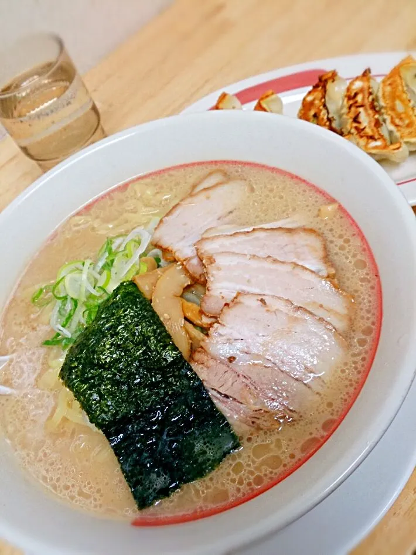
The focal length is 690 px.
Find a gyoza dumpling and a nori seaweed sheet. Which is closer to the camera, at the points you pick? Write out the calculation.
Gyoza dumpling: pixel (368, 120), depth ≈ 43.1 cm
Nori seaweed sheet: pixel (146, 398), depth ≈ 34.7 cm
Comparison: 34.7 < 43.1
Closer: nori seaweed sheet
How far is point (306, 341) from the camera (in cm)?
34.7
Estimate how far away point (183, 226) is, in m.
0.407
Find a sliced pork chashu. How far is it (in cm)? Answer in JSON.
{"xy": [267, 359], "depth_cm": 34.6}
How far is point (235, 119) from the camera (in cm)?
41.7
